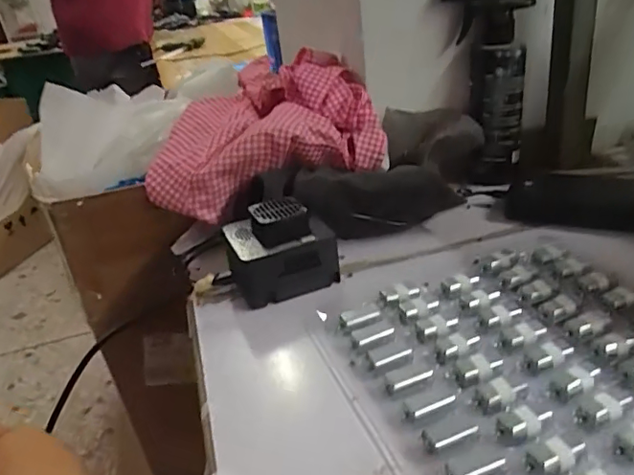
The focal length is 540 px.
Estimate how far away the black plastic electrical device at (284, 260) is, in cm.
44.6
